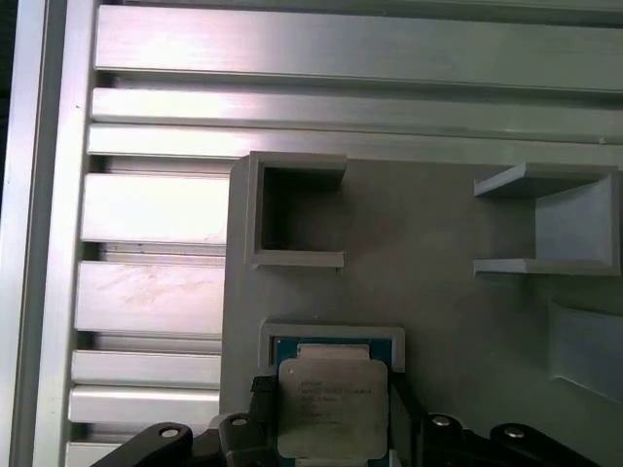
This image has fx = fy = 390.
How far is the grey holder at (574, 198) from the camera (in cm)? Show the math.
Actual size ≈ 3.8 cm
Edges: (546, 273), (547, 164)
Size in the image = √((547 − 546)² + (273 − 164)²) = 109 px
Distance from the camera = focal length × actual size ÷ size in the image = 390 × 3.8 ÷ 109 = 13.6 cm
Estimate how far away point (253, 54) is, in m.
0.179
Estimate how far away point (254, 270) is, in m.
0.166
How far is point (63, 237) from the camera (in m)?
0.173
